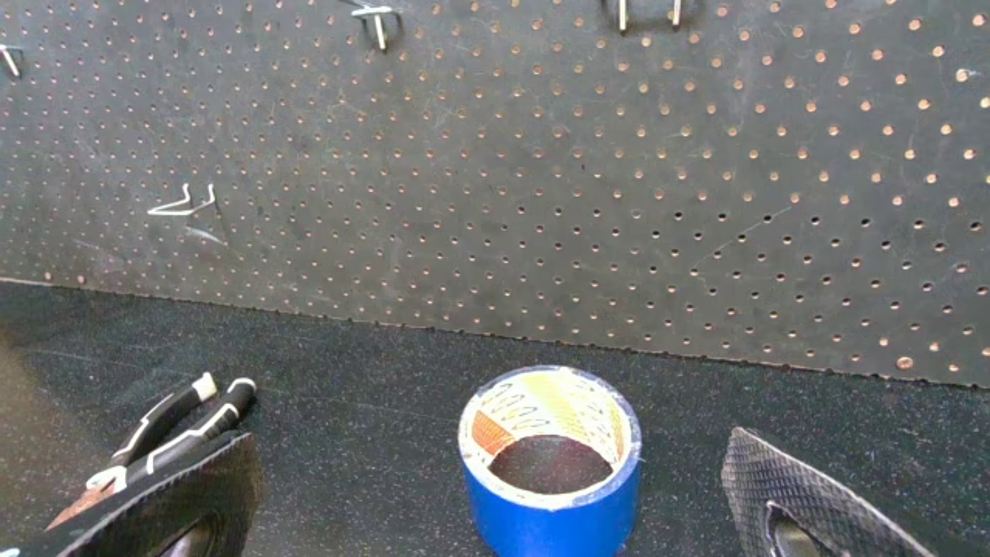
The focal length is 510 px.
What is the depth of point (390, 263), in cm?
40.8
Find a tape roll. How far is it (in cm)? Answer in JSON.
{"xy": [545, 399], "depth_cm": 29.2}
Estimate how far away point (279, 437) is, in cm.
32.8
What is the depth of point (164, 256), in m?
0.48
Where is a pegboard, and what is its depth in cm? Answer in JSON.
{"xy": [696, 187], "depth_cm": 31.4}
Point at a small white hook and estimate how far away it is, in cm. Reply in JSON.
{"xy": [160, 209], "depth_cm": 45.7}
